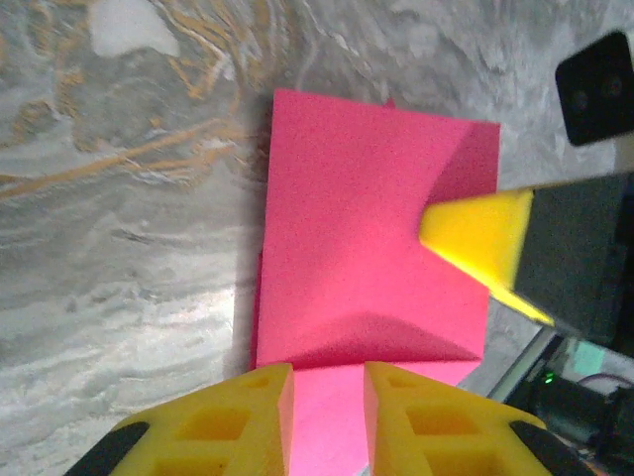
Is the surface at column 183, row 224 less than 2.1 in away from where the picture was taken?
No
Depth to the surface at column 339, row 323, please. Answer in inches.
5.6
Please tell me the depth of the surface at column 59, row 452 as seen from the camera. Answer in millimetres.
107
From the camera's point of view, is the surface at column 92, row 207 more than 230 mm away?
No
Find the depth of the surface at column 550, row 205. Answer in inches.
5.1
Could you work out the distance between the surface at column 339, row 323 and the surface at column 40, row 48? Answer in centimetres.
11.5
